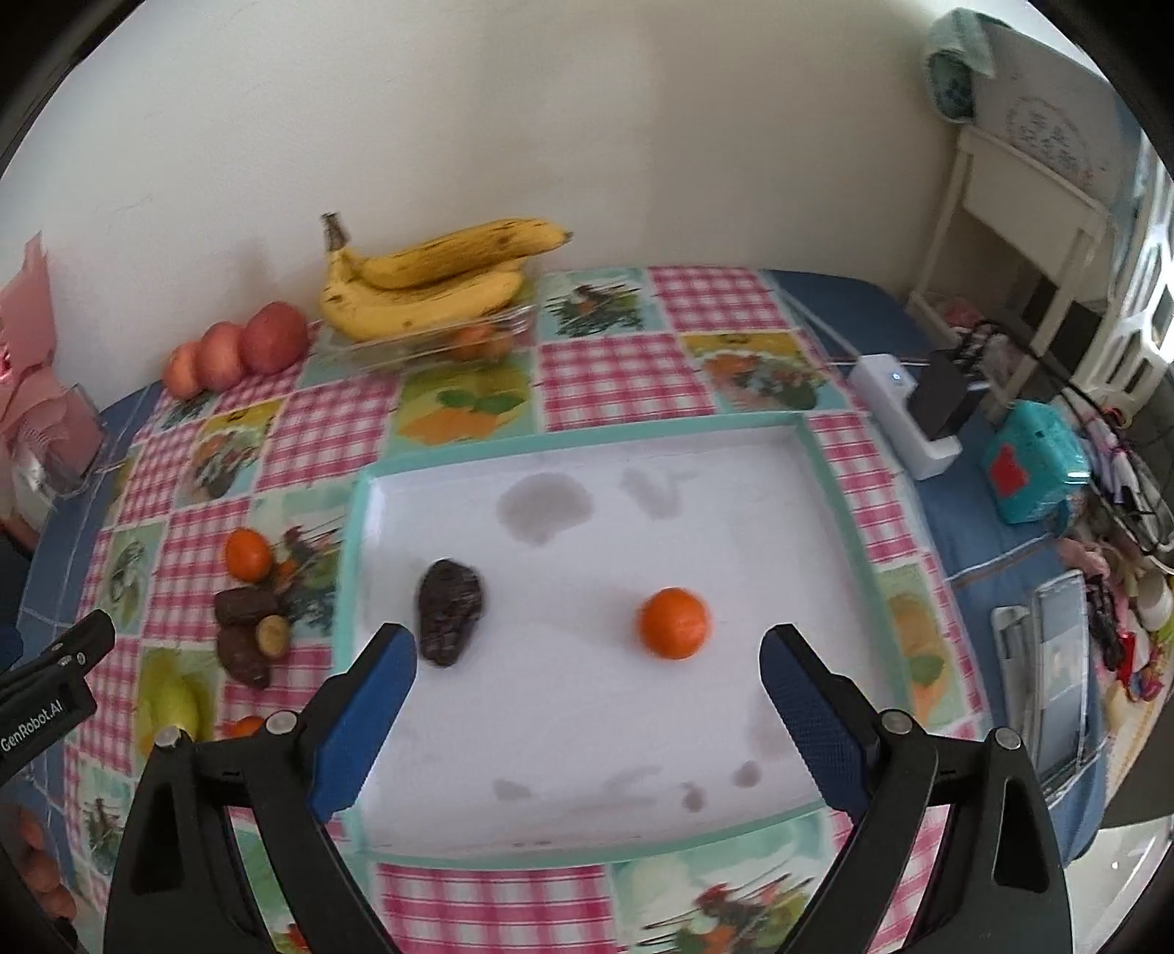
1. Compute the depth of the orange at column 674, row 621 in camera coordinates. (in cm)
about 20.9 cm
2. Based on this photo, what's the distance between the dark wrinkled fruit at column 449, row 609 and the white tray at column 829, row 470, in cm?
about 23.8 cm
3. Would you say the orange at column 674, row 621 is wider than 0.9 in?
yes
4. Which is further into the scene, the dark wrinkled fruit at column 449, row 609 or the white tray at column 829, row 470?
the white tray
